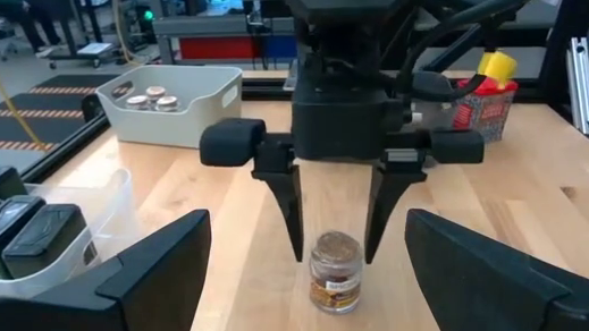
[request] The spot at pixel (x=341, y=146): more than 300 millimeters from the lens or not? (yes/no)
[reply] no
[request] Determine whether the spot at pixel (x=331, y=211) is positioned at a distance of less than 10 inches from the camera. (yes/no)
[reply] no
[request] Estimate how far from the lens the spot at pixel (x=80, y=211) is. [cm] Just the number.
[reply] 27.6
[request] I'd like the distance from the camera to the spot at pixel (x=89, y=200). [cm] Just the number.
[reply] 34.6
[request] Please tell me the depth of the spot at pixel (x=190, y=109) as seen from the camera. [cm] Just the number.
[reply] 47.7
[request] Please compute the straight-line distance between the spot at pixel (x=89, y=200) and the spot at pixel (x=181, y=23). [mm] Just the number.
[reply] 2160
